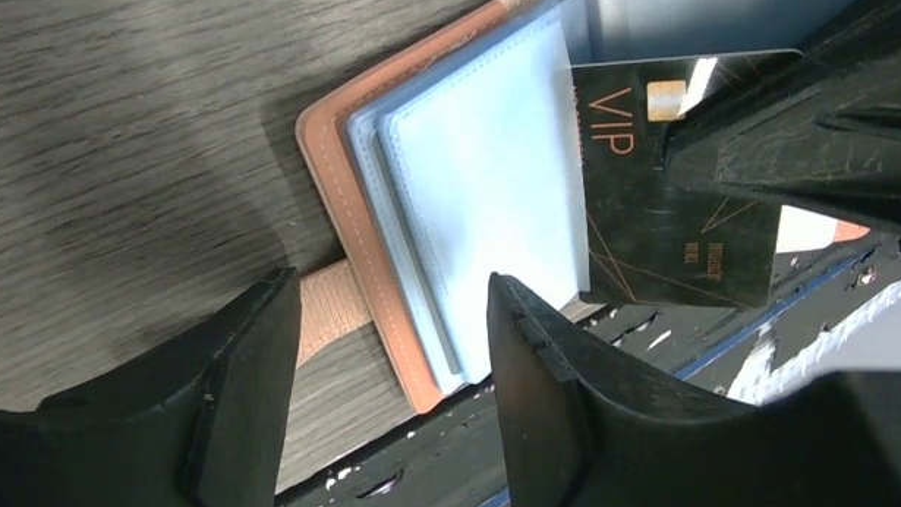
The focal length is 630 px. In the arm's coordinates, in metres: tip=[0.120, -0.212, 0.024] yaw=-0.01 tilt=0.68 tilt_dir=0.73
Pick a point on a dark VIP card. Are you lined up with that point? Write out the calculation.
Dark VIP card: at (683, 242)
Spot straight below the gripper: (372, 271)
Offset right in the image ≈ 0.081 m
Offset up in the image ≈ -0.001 m
Image right, in the arm's axes = (cos(yaw), sin(yaw)) = (cos(-0.01), sin(-0.01)) = (1.000, -0.010)
Image up, in the arm's axes = (-sin(yaw), cos(yaw)) = (0.010, 1.000)
Move = offset right × image right + offset up × image up = 0.081 × (1.000, -0.010) + (-0.001) × (0.010, 1.000) = (0.081, -0.002) m
New position = tip + move = (0.120, -0.212) + (0.081, -0.002) = (0.201, -0.214) m
Length of the move = √(0.081² + (-0.002)²) = 0.081 m
Lined up (within 0.02 m)? 0.081 ≥ 0.02, so no
